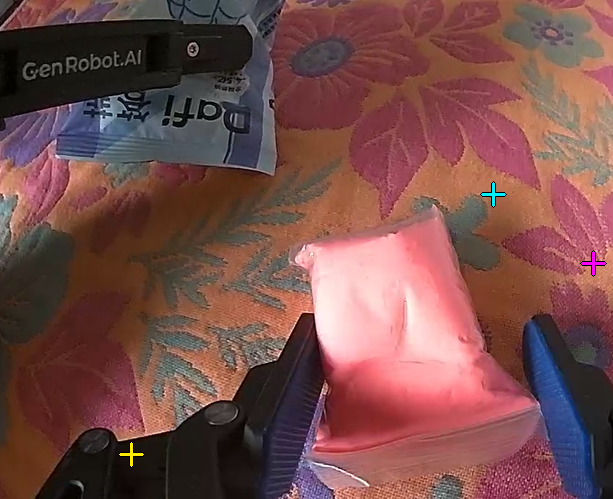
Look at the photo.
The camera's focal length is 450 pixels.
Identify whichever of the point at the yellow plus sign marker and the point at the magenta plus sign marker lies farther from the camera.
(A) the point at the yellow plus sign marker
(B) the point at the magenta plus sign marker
B
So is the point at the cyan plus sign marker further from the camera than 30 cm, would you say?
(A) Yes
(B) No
B
